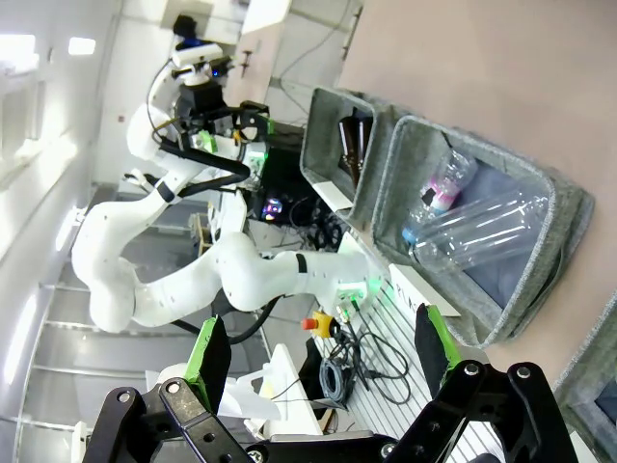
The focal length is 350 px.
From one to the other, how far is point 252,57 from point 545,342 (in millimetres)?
2203

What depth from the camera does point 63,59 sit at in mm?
2622

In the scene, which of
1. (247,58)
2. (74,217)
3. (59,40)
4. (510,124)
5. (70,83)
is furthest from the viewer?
(74,217)

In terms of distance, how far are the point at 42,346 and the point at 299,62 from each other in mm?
3336

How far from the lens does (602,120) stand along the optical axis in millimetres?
296

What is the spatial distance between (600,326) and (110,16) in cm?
522.3

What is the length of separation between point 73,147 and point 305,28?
3.31 meters

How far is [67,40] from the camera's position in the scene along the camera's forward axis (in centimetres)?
258.9

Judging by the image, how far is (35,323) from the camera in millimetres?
2678

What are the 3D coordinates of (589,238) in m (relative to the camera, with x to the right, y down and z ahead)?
(0.329, 0.001, 0.317)

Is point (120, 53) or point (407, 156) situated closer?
point (407, 156)

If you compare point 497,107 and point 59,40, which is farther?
point 59,40

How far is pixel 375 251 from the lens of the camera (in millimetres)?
578

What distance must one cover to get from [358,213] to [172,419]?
0.57 meters

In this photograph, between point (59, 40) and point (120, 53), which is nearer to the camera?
point (59, 40)

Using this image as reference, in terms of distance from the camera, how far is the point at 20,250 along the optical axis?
8.203 feet

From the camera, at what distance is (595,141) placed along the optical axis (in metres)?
0.31

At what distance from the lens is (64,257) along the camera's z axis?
3.55 metres

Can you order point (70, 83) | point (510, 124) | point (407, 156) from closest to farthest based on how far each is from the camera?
point (510, 124)
point (407, 156)
point (70, 83)

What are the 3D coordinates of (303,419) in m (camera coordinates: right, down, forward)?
(-0.017, 0.553, 0.978)

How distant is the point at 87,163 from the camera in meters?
4.03

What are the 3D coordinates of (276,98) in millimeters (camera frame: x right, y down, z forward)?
(-178, -763, 1819)

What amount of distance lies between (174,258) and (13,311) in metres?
2.56
